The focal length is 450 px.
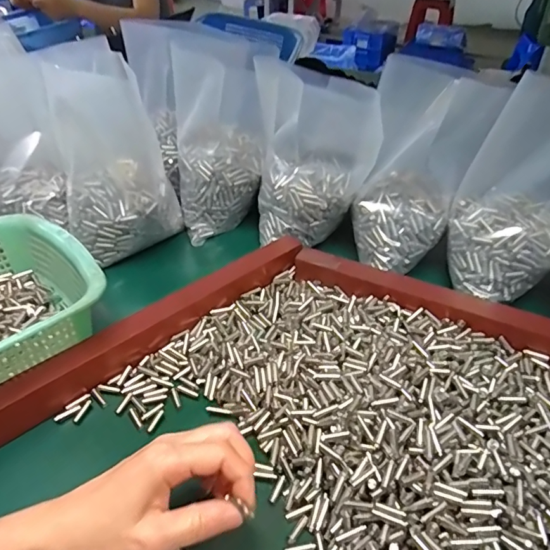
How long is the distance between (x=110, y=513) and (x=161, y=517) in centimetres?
2.8

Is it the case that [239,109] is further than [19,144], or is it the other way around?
[239,109]

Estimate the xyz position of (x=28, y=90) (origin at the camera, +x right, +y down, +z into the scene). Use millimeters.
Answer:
(-297, -222, 539)

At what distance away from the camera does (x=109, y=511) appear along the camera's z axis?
245 mm

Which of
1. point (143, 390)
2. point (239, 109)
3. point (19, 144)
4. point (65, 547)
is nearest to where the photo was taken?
point (65, 547)

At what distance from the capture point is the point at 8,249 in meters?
0.504

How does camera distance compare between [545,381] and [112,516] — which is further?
[545,381]

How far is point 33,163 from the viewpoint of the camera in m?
0.594

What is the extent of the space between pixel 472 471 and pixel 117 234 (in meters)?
0.422

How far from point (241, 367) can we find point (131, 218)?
0.224 metres

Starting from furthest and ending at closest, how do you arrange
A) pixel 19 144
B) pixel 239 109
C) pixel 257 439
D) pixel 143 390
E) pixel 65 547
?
pixel 239 109 → pixel 19 144 → pixel 143 390 → pixel 257 439 → pixel 65 547

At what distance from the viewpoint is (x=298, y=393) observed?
0.364 m

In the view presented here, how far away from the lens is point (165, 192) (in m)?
0.535

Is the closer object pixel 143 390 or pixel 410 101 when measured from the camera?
pixel 143 390

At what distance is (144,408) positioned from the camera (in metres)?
0.383

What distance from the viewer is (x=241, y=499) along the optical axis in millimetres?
261

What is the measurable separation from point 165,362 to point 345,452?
18.8 cm

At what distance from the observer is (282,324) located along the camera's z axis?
0.448 metres

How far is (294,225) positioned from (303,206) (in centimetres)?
2.9

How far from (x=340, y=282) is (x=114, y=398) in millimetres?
250

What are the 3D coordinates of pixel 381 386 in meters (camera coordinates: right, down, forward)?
(0.085, 0.089, 0.356)

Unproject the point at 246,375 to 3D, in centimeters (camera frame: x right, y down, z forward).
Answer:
(-2.5, 8.9, 39.6)

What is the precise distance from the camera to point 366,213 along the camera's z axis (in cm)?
50.8
